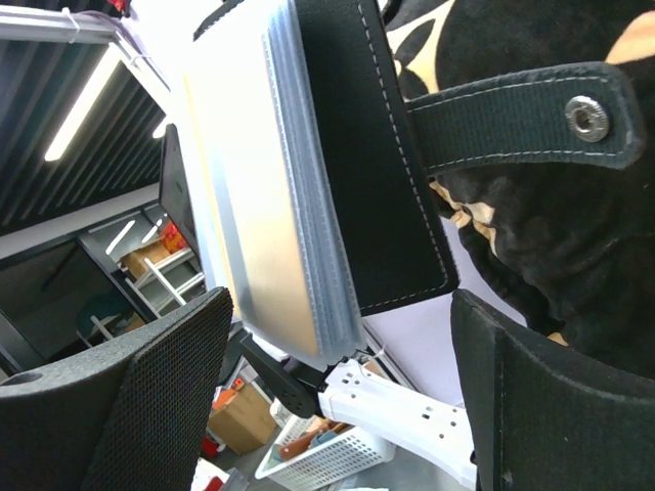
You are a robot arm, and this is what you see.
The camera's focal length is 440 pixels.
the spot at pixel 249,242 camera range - 14.6 cm.
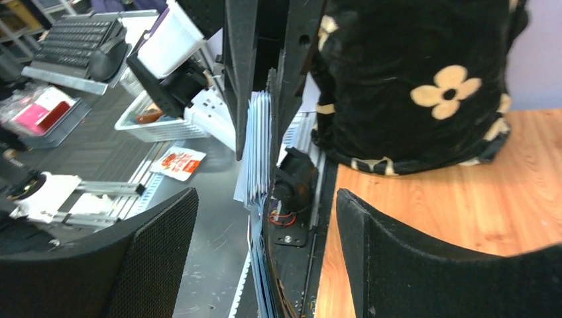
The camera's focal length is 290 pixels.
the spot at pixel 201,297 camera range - 55.0 cm.
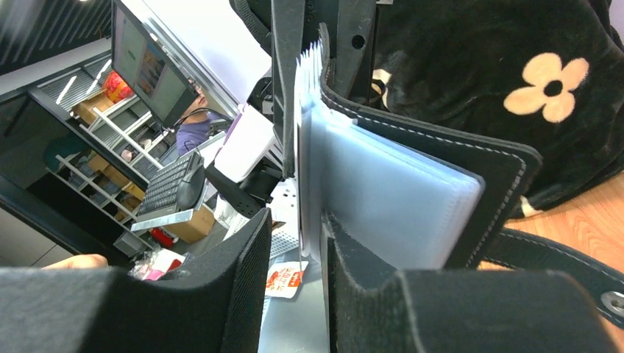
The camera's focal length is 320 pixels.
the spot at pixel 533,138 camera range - 44.3 cm.
